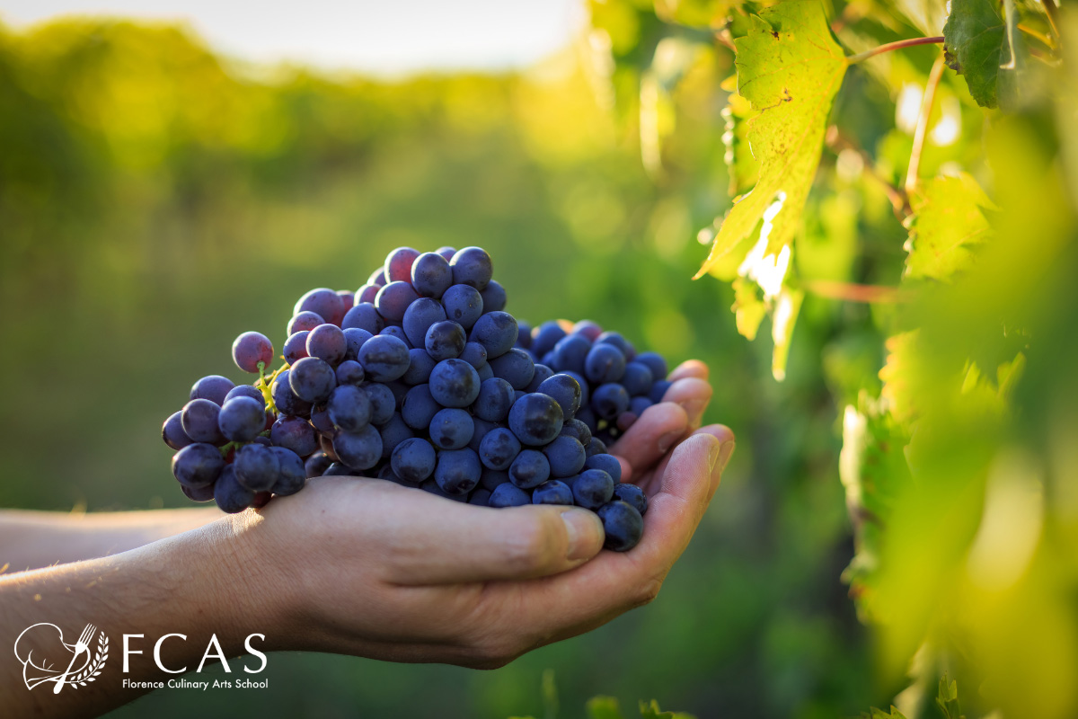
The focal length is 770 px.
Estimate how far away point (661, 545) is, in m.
0.258
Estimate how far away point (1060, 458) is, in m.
0.127
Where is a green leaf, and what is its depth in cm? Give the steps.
Pixel: (945, 226)
Endpoints: (925, 276), (966, 173)
Apparent size = √((966 − 925)² + (276 − 173)²) = 111 px
Actual size ≈ 3.5 cm
Depth = focal length × actual size ÷ apparent size = 770 × 3.5 ÷ 111 = 24.3 cm
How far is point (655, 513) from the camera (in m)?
0.267
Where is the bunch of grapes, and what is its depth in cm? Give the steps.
Pixel: (425, 398)
Endpoints: (166, 420), (662, 394)
Apparent size = √((662 − 166)² + (420 − 394)²) = 497 px
Actual size ≈ 17.1 cm
Depth = focal length × actual size ÷ apparent size = 770 × 17.1 ÷ 497 = 26.5 cm
